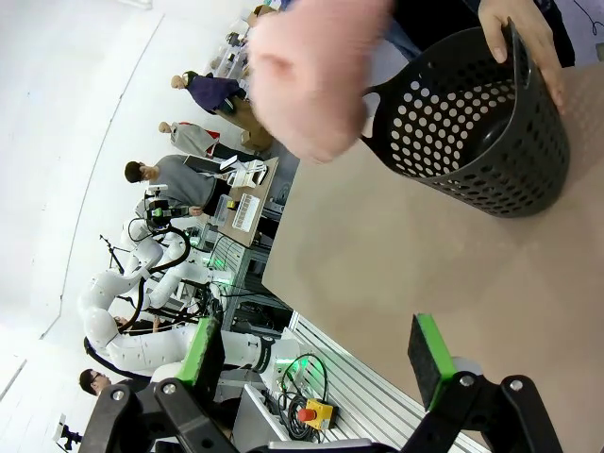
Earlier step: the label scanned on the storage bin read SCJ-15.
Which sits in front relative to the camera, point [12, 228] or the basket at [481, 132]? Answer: The basket at [481, 132], I think.
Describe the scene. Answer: A black basket with holes sits on a tan table, with a person's hand on its rim and a blurry pink object close to the camera. Behind the table are white robot arms and several people in a bright, white-walled workspace. The view is tilted sideways, with black and green gripper fingers at the bottom.
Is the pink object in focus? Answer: No, it's blurry.
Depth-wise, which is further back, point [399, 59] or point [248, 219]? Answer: Point [399, 59], it's more distant.
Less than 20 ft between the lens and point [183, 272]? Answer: Yep.
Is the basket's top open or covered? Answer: Open.
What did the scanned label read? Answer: The scanned label read SCJ-15.
